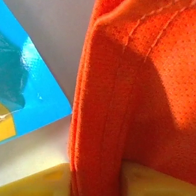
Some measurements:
The segment joining the surface at (x=26, y=77) and the surface at (x=18, y=46) has a length of 0.009 m.
Looking through the camera, the surface at (x=149, y=191) is about 0.073 m away.
In this image, the depth of the surface at (x=147, y=41) is roughly 0.068 m.
The z-distance from the camera to the surface at (x=155, y=165) is 0.085 m.
The surface at (x=162, y=85) lies at a distance from the surface at (x=133, y=179) of about 0.029 m.
